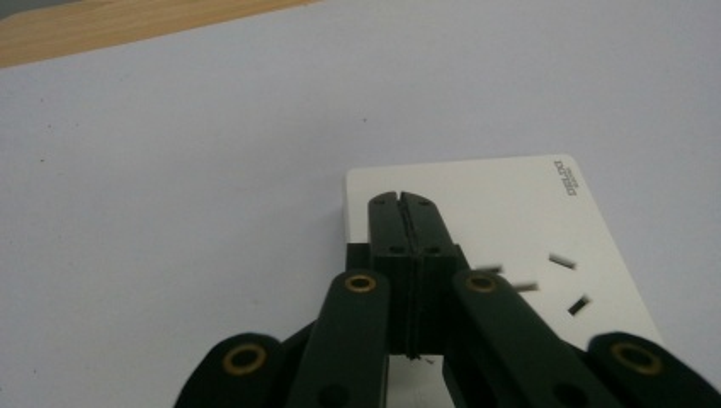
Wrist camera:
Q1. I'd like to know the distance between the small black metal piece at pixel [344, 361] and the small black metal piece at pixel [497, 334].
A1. 1.2 inches

